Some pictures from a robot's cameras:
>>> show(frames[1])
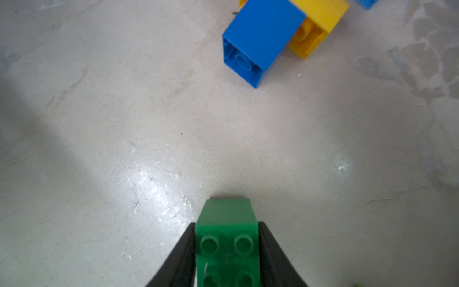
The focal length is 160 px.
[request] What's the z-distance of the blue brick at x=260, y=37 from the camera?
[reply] about 9.4 centimetres
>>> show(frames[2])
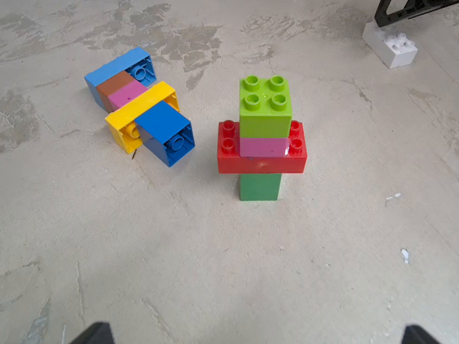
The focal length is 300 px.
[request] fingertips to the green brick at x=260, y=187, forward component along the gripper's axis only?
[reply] about 14.3 centimetres
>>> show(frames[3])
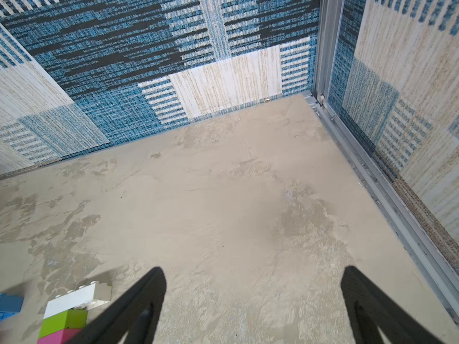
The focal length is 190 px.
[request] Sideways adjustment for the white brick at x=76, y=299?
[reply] 23.8 centimetres left
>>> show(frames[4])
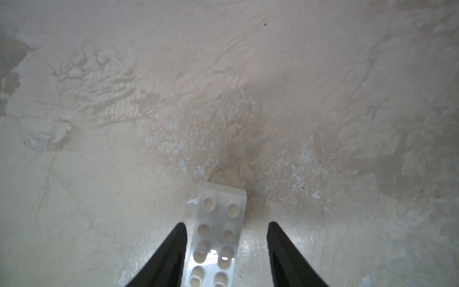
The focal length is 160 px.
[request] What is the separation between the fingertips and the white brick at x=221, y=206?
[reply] about 1.7 centimetres
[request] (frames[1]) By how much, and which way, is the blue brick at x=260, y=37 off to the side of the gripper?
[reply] 1.9 centimetres right
